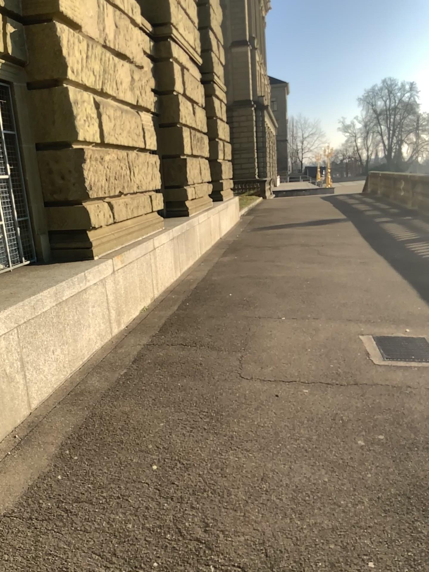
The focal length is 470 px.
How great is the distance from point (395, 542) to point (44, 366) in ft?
7.54

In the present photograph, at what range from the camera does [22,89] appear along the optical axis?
159 inches

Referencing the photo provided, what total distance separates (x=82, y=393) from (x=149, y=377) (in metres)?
0.49

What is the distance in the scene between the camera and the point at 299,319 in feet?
15.0

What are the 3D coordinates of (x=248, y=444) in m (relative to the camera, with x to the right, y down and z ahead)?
(0.19, 0.91, 2.59)

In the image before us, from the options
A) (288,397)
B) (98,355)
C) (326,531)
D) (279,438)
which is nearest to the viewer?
(326,531)

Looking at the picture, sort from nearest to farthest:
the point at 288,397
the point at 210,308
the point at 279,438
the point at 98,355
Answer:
the point at 279,438, the point at 288,397, the point at 98,355, the point at 210,308

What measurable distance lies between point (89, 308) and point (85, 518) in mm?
1941

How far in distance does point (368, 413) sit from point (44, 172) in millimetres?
3326

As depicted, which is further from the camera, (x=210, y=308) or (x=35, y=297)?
(x=210, y=308)

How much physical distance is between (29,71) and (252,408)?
332 cm

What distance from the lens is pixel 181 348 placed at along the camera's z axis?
398cm

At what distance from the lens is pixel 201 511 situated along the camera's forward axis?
210 cm

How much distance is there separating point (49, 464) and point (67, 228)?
2455 millimetres

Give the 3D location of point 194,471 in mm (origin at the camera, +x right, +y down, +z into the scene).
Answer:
(-96, 965, 2373)

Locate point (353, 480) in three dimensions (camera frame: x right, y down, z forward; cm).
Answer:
(68, 97, 229)

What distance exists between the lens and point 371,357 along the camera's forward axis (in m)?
3.65

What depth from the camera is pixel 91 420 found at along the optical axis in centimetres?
289

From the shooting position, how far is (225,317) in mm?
4688

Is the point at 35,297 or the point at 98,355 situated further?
the point at 98,355

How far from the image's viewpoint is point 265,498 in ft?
7.10

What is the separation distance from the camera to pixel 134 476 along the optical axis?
235cm

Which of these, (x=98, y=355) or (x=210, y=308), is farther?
(x=210, y=308)
